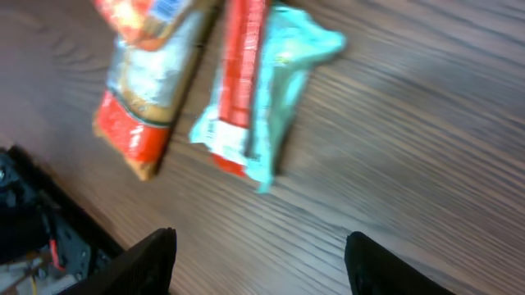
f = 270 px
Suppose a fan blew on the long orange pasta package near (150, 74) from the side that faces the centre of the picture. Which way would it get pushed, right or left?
Left
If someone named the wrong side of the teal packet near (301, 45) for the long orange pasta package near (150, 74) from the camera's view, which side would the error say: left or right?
Right
